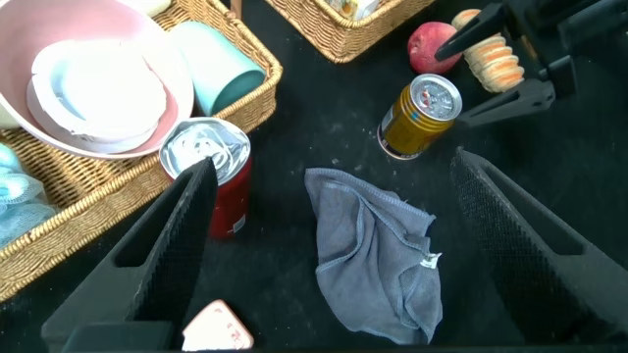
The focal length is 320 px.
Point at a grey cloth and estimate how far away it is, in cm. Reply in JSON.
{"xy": [378, 278], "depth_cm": 30.7}
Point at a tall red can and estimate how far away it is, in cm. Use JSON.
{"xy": [203, 137], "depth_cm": 21.0}
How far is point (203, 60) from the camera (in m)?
0.319
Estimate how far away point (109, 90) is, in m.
0.286
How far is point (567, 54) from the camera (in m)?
0.262
